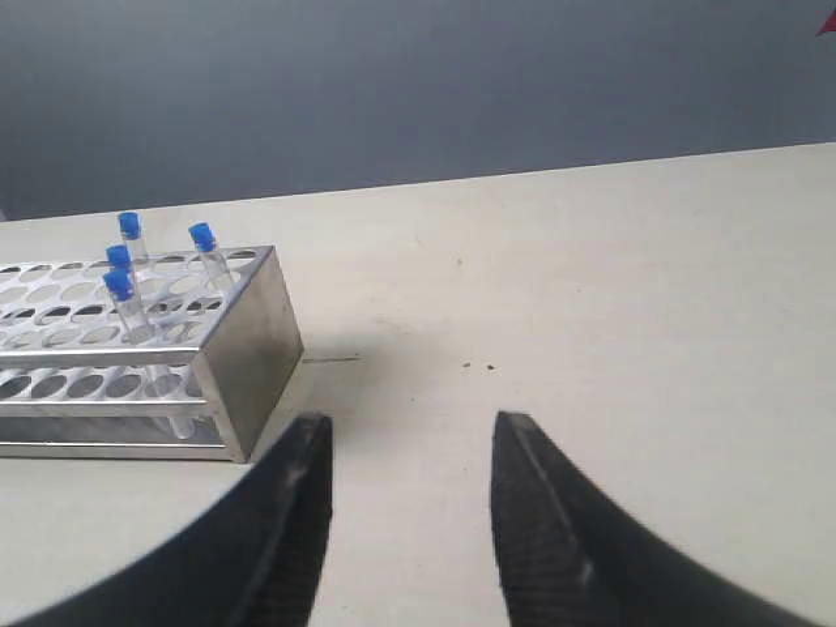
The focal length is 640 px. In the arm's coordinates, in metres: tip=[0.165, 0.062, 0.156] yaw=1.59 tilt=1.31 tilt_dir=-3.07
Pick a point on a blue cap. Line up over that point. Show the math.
Blue cap: at (132, 231)
Going straight down, the gripper lands: below the picture
Gap right in the picture ≈ -0.207 m
Gap up in the picture ≈ 0.295 m
Picture right, in the arm's axes = (cos(yaw), sin(yaw)) = (cos(1.59), sin(1.59)) = (-0.019, 1.000)
Picture up, in the arm's axes = (-sin(yaw), cos(yaw)) = (-1.000, -0.019)
Move = gap right · picture right + gap up · picture up = -0.207 · (-0.019, 1.000) + 0.295 · (-1.000, -0.019) = (-0.291, -0.213) m
New position = tip + move = (0.165, 0.062) + (-0.291, -0.213) = (-0.126, -0.151) m
Length of the move = √((-0.291)² + (-0.213)²) = 0.361 m
Lined up before moving (within 0.02 m)? 0.361 ≥ 0.02, so no
